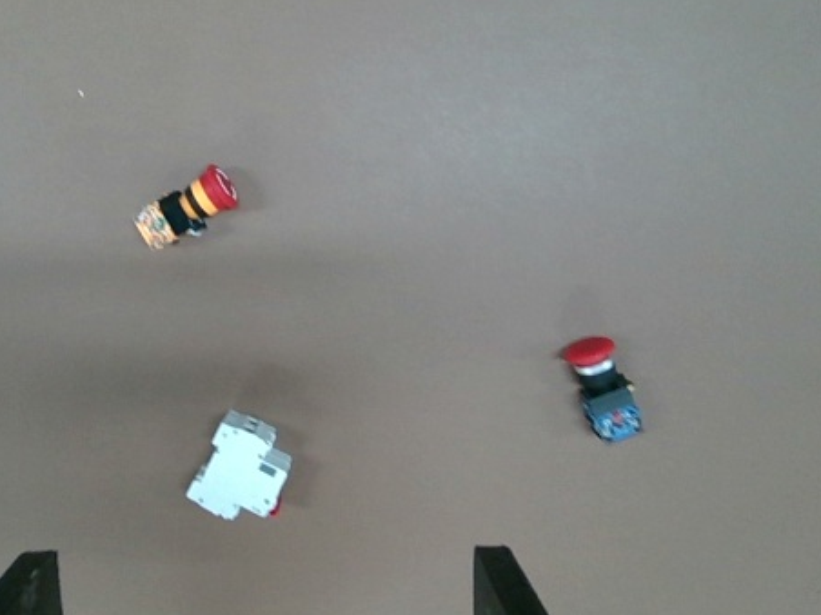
- What distance separates the white circuit breaker seen at (246,470) from the camera? I need it in mm. A rough figure will do.
- 569 mm
- Is the breadth of the white circuit breaker seen at (246,470) smaller than 33 mm? Yes or no?
- no
